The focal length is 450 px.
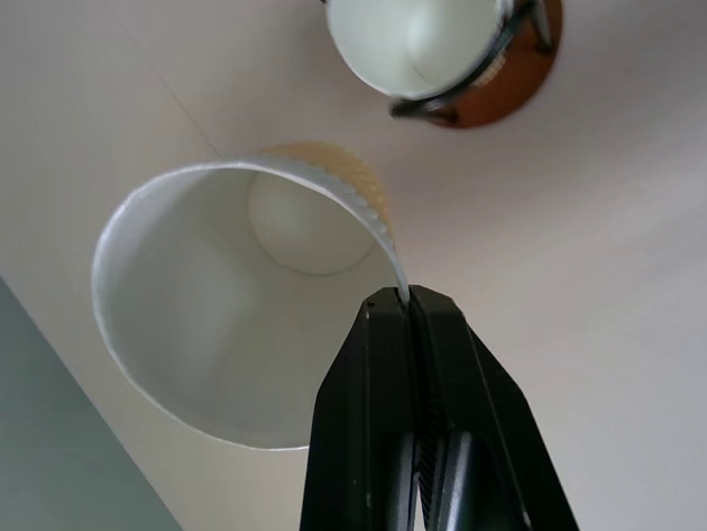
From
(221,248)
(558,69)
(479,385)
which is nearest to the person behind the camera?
(479,385)

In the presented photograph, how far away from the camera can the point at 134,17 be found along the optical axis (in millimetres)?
373

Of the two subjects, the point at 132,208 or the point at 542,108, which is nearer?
the point at 132,208

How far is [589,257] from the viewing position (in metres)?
0.284

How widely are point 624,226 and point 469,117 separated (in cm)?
11.7

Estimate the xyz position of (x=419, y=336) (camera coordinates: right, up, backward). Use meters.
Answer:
(0.011, -0.012, -0.075)

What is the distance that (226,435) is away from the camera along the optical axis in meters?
0.103

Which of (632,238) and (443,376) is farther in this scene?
(632,238)

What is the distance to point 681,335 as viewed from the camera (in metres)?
0.276

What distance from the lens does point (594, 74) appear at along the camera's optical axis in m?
0.252

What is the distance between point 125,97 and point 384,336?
0.430 metres

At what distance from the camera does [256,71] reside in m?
0.339

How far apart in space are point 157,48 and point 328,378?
401 mm

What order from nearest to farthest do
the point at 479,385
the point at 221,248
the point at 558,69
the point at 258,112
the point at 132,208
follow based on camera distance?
the point at 479,385 → the point at 132,208 → the point at 221,248 → the point at 558,69 → the point at 258,112

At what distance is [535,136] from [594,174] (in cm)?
4.2

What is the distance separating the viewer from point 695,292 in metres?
0.266

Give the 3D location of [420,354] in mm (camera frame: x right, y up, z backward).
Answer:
(11, -14, -72)

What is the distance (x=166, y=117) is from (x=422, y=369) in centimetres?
39.8

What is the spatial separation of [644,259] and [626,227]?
0.024 metres

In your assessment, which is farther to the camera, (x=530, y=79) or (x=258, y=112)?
(x=258, y=112)

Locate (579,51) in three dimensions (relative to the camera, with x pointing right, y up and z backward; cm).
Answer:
(13.0, 12.4, -25.1)

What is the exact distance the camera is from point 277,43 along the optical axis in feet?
1.058

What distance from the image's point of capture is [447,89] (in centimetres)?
17.9
